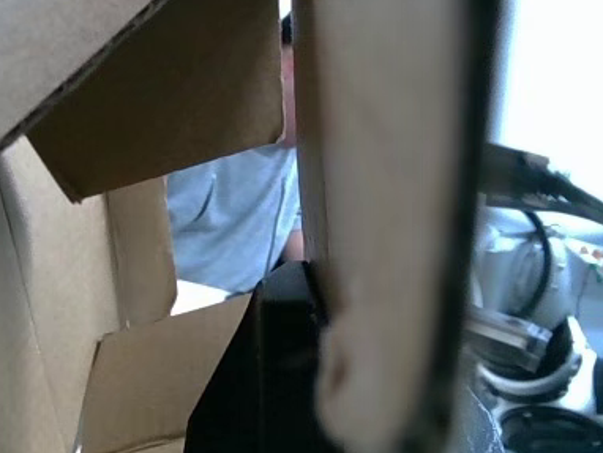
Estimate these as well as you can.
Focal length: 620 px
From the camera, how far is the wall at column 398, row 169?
Estimated at 58mm.
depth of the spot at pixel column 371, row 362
It's 61mm away.
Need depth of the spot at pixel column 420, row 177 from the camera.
The depth is 53mm.
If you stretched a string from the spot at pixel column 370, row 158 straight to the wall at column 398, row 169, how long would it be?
roughly 7mm
